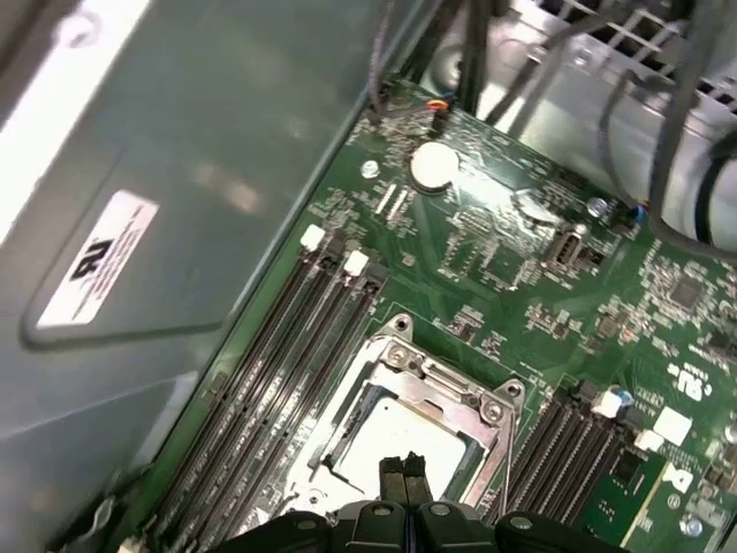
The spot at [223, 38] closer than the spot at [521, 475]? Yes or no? yes
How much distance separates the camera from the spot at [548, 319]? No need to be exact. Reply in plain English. The spot at [548, 319] is at a depth of 0.20m.
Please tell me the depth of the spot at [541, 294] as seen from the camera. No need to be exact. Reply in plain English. Looking through the camera, the spot at [541, 294] is about 0.20m away.
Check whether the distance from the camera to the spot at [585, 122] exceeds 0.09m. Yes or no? yes
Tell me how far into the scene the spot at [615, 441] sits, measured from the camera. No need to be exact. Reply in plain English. The spot at [615, 441] has a depth from the camera of 0.19m.
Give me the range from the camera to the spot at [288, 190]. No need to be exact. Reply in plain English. The distance from the camera to the spot at [288, 190] is 0.18m.
